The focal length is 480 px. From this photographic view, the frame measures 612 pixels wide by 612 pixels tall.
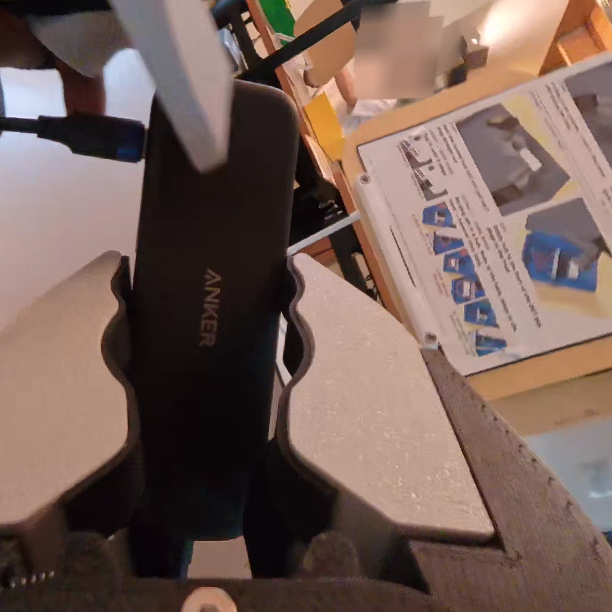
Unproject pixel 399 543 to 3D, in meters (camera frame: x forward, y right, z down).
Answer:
(0.067, 0.011, 0.031)

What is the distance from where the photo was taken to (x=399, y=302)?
0.557m

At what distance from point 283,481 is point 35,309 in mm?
61

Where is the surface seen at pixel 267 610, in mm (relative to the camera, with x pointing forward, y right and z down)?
(52, -5, 32)

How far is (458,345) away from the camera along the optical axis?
549 mm

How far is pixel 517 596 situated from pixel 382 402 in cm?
3.1

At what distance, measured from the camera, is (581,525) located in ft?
0.241

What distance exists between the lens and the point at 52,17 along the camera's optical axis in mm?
117

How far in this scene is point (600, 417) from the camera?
14.937 feet

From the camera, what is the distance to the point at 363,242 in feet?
6.000

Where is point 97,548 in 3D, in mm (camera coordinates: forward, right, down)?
(56, -26, 30)

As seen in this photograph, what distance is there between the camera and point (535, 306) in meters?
0.554

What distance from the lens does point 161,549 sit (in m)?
0.120

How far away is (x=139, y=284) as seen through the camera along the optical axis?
0.115 meters
